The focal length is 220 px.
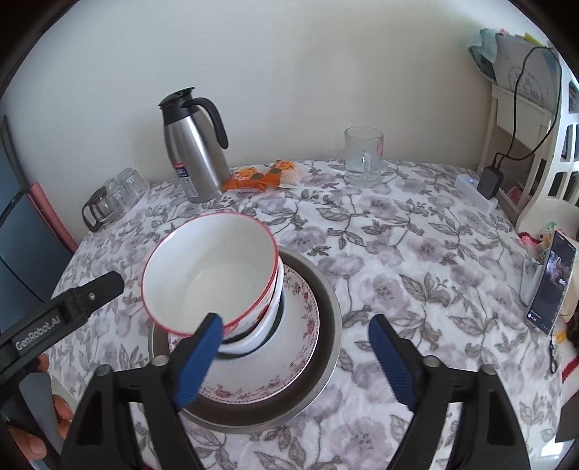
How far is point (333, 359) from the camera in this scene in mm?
191

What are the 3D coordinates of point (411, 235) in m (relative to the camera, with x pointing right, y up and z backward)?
(0.193, 0.032, -0.326)

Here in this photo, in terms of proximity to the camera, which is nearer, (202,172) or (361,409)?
(361,409)

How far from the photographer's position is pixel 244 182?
46.6cm

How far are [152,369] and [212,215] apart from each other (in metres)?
0.152

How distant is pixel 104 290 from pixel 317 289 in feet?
0.676

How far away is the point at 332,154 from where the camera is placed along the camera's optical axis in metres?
0.563

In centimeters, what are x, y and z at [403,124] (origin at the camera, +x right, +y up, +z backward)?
(28.9, 34.4, -45.9)

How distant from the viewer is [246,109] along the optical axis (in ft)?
1.591

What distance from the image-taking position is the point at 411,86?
0.378m

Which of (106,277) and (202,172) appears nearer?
(106,277)

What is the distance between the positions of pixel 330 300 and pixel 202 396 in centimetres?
17.1

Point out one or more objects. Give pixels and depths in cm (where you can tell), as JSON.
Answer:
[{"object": "plate", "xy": [289, 347], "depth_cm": 22.9}, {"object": "glass mug", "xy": [363, 156]}, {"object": "bowl", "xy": [214, 275], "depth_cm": 21.5}, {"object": "basin", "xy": [326, 322], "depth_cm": 22.0}, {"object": "phone", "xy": [550, 282]}]

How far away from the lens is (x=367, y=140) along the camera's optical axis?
0.361m

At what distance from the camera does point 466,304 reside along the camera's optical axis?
0.799ft

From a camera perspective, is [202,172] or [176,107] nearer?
[176,107]

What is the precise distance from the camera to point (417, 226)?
35.1 centimetres

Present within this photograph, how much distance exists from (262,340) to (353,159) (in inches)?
15.03
